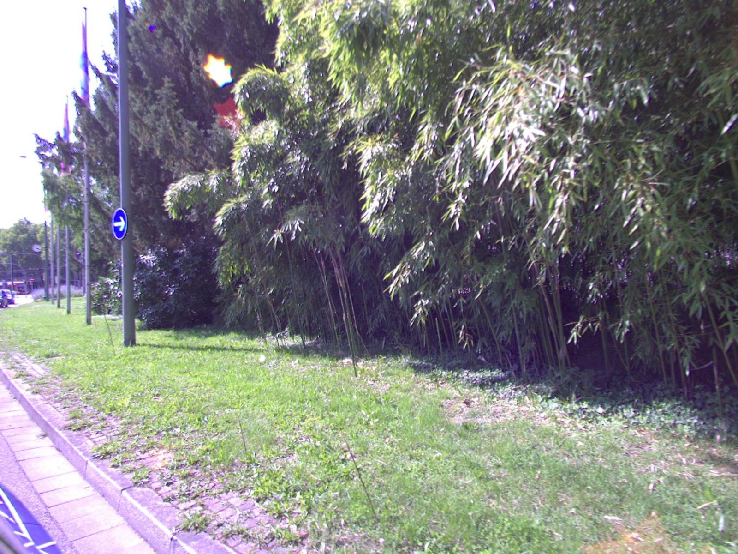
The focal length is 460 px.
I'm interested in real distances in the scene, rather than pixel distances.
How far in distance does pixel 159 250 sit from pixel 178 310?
1.59 metres

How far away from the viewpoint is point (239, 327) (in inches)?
447

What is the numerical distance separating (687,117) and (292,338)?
744 centimetres

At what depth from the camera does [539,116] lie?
215cm

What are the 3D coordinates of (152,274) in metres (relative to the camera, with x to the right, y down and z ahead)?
(-6.10, -0.06, 13.05)

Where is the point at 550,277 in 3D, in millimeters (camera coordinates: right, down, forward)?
(1840, 3, 4638)

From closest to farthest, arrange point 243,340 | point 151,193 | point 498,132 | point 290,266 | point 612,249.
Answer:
point 498,132
point 612,249
point 290,266
point 243,340
point 151,193

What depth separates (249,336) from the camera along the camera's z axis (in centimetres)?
1030

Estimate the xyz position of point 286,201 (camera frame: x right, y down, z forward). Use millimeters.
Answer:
(-1412, -1248, 7903)

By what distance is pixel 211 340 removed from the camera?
31.8 feet

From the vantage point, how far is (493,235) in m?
5.09

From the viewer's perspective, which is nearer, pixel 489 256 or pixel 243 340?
pixel 489 256

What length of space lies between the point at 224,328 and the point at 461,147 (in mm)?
9934

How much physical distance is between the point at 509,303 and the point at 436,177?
1.57 metres

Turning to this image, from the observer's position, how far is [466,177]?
15.8 ft

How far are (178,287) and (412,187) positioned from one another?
8425 mm

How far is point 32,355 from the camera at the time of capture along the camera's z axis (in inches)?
351

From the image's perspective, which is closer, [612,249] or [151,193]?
[612,249]

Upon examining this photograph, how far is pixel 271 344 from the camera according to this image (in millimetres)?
8753

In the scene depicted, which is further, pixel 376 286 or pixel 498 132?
pixel 376 286

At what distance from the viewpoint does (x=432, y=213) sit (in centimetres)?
534

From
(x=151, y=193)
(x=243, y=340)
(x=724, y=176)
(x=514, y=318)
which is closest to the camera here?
(x=724, y=176)

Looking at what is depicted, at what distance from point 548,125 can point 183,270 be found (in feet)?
36.0
